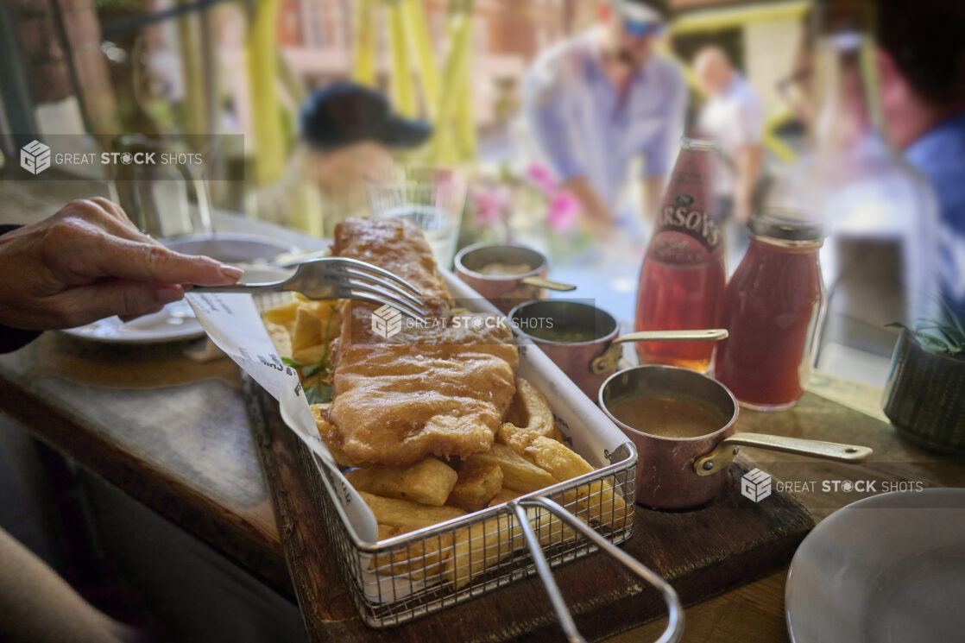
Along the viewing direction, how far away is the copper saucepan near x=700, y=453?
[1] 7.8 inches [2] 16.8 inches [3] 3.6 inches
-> 2
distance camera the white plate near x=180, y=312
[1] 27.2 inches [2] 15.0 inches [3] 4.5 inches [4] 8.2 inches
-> 1
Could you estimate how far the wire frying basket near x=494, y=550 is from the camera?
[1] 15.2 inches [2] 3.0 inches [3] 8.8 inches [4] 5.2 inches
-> 1
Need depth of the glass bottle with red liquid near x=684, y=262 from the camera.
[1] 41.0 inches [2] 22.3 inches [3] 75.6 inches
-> 2
